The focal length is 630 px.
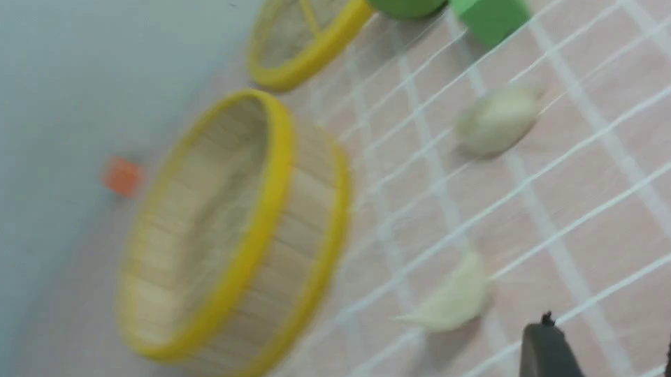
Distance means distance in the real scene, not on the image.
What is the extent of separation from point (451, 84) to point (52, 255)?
76.9cm

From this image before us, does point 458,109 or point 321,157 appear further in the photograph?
point 321,157

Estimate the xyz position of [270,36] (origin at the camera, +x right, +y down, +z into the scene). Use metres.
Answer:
(-0.065, -0.153, 0.650)

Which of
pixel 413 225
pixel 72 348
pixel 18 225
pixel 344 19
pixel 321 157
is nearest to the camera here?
pixel 413 225

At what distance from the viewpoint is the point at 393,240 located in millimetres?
384

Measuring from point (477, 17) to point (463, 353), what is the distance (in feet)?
0.674

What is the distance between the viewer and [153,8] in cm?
77.3

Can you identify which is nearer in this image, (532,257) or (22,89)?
(532,257)

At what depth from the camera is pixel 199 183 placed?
1.905 ft

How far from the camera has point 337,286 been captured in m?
0.407

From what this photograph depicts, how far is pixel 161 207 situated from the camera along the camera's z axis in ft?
1.887

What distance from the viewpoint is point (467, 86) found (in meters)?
0.404

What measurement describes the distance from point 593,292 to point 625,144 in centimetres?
7.4

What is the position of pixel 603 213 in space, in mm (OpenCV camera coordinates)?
(119, 11, 278)

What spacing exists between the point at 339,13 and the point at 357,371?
1.091ft

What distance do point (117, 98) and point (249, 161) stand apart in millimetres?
373

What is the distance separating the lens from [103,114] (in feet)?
2.781

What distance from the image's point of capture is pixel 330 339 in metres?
0.389

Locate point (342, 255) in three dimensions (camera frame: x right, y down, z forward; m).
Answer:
(0.005, 0.044, 0.419)

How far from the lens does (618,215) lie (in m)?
0.272

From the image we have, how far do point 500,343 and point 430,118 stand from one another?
0.174 metres

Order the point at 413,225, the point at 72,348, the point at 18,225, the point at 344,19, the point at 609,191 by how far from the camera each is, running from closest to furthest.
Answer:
the point at 609,191
the point at 413,225
the point at 344,19
the point at 72,348
the point at 18,225

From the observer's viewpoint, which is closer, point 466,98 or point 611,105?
point 611,105
